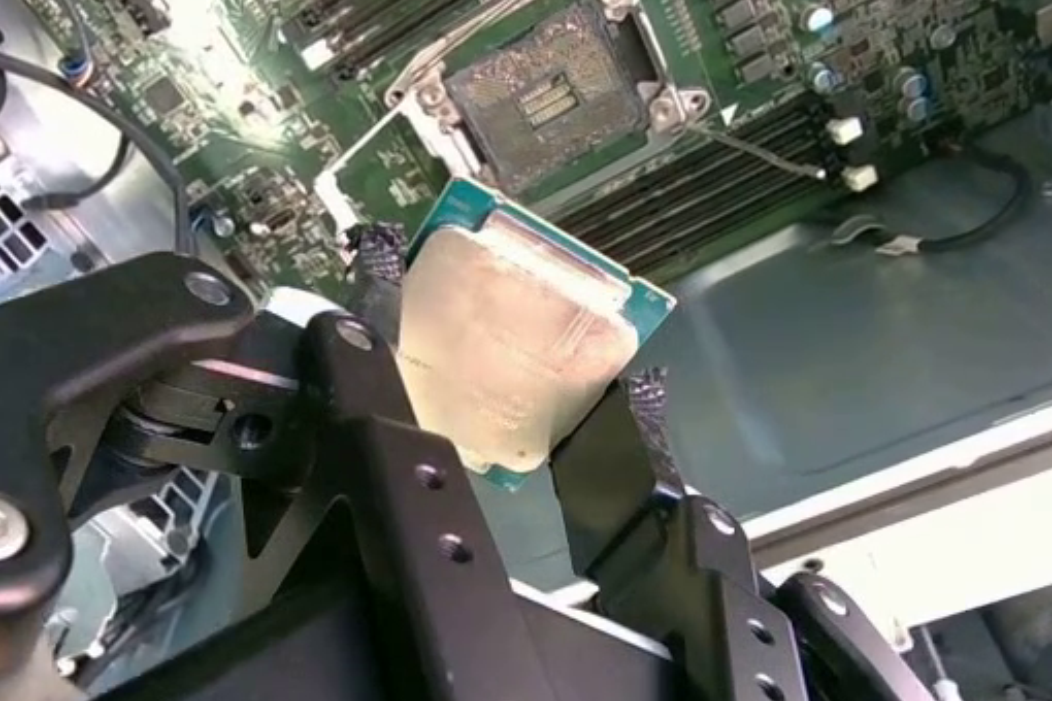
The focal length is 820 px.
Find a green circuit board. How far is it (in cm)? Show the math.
Location: (265, 42)
Edge pixels: (122, 107), (1026, 107)
Apparent size = 1026 − 122 = 904 px
True size ≈ 33.1 cm
Distance = focal length × true size / apparent size = 820 × 33.1 / 904 = 30.0 cm
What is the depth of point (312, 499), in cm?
9.3
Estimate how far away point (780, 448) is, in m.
0.241
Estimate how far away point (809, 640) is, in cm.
10.7
